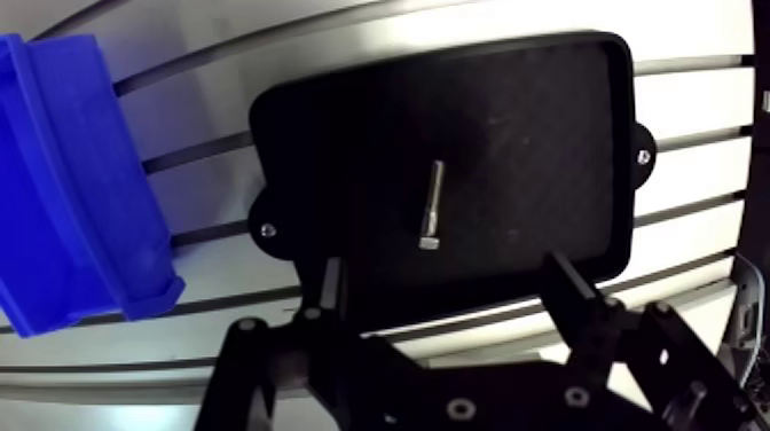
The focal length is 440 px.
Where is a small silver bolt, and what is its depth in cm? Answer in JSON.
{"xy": [433, 206], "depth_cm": 22.8}
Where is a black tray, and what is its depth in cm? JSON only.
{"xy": [540, 125], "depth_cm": 22.0}
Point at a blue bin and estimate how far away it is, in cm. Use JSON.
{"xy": [70, 195], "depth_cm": 16.5}
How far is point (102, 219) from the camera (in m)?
0.188
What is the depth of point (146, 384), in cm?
31.7
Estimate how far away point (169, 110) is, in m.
0.221
